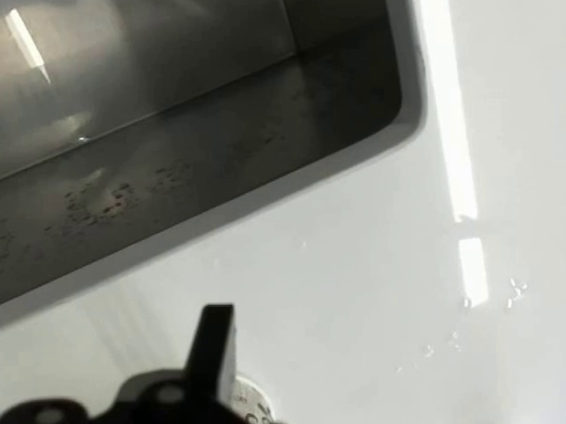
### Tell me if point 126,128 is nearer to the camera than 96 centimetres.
yes

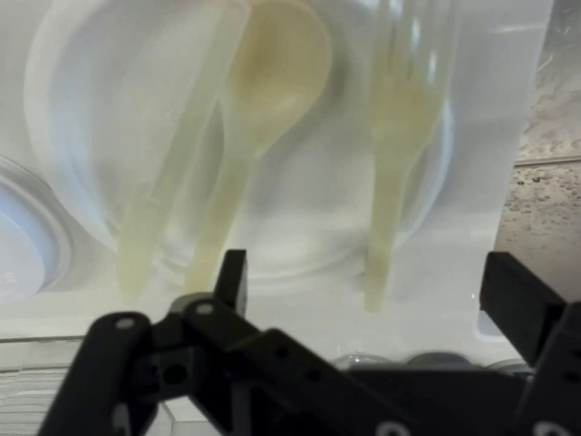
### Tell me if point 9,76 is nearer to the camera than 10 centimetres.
no

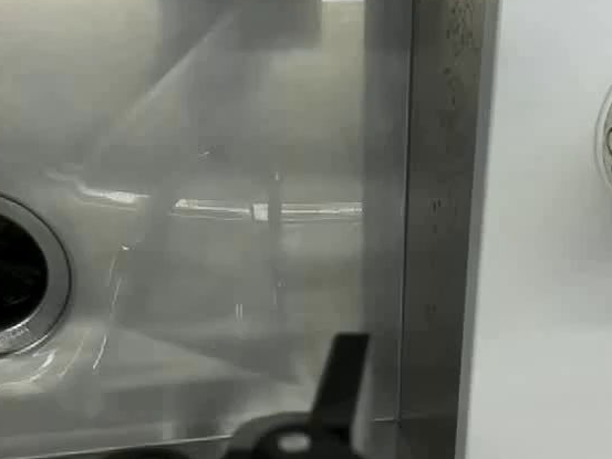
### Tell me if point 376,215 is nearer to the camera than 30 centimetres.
no

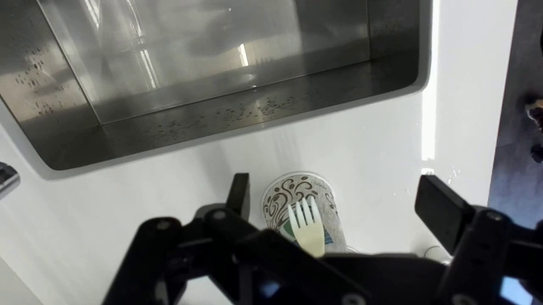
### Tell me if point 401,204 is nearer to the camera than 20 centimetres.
no

